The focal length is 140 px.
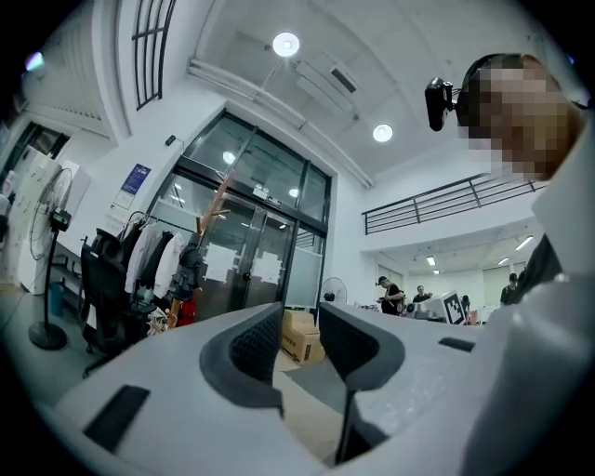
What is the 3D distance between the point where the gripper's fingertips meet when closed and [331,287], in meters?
2.740

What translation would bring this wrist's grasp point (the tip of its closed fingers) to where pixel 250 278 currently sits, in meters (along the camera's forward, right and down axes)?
(2.035, -0.790, 0.617)

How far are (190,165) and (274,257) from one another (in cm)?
214.4

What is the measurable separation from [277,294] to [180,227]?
1.878m

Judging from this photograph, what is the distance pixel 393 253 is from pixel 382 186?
2.413 meters

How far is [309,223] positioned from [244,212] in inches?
55.50

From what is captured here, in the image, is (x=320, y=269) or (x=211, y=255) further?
(x=320, y=269)

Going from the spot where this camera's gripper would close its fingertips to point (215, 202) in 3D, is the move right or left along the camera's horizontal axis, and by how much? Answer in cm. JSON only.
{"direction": "left", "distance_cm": 41.7}

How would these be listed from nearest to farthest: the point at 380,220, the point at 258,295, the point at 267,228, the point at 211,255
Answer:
1. the point at 211,255
2. the point at 258,295
3. the point at 267,228
4. the point at 380,220

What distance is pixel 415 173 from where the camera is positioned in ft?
10.542

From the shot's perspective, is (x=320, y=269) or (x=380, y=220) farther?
(x=380, y=220)

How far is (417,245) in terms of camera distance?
9.768 ft

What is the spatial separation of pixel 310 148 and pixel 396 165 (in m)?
2.894

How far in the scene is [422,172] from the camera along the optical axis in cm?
303.1

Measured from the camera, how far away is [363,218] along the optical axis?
418.5cm

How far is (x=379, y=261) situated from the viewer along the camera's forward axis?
456.1 cm

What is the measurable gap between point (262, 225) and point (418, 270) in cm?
785.7

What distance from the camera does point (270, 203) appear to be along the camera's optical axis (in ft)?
8.416

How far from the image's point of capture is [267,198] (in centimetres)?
252.9

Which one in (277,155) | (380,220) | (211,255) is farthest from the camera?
(380,220)

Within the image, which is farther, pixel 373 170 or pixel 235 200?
pixel 373 170

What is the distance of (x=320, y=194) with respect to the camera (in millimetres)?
3746

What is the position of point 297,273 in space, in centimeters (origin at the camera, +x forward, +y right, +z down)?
(280.3, -2.4, 75.4)

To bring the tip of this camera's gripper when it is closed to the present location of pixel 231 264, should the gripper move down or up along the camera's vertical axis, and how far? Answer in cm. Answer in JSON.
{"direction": "down", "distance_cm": 37.6}

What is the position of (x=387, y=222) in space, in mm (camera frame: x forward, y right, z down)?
(3541, 2461, -400)

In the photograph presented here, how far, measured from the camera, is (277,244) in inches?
102.94

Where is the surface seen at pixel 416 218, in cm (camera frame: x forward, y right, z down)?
(289.8, 295.0, -47.5)
